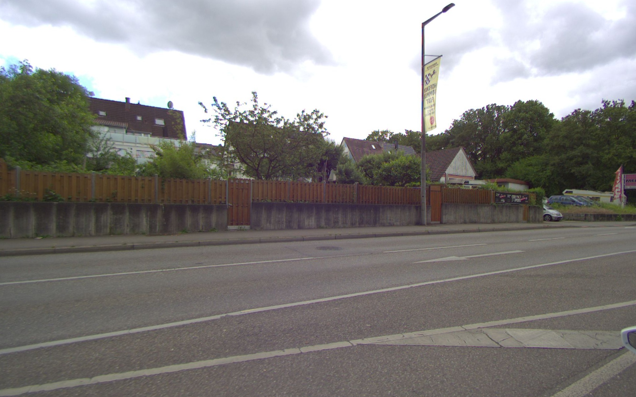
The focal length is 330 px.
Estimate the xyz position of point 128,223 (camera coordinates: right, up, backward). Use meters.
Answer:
(-6.52, -0.81, -11.32)

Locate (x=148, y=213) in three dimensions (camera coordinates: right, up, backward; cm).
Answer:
(-603, -51, -1164)

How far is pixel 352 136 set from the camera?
6416 cm

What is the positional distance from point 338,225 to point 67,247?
34.5 feet

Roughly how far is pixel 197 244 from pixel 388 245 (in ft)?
19.0

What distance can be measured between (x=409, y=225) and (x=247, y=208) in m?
8.14

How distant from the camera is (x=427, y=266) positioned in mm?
7374

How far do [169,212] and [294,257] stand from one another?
6.35 meters

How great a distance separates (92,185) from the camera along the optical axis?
10982mm

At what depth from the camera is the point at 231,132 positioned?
1697cm

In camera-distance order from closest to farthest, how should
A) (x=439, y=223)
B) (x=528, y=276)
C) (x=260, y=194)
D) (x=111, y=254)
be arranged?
(x=528, y=276) < (x=111, y=254) < (x=260, y=194) < (x=439, y=223)

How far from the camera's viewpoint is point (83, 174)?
10.9m

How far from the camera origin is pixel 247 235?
430 inches

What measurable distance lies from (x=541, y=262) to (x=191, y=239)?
9.44 m

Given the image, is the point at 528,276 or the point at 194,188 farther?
the point at 194,188

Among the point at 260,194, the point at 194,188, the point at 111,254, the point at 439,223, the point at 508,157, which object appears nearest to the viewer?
the point at 111,254

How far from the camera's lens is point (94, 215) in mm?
10821

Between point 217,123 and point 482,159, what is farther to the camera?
point 482,159

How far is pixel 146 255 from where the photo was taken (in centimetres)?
778

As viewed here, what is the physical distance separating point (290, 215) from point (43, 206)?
27.8 ft

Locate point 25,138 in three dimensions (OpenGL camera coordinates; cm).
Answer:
(-1334, 264, -1504)

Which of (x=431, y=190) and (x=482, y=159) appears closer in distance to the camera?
(x=431, y=190)

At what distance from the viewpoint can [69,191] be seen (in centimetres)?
1067
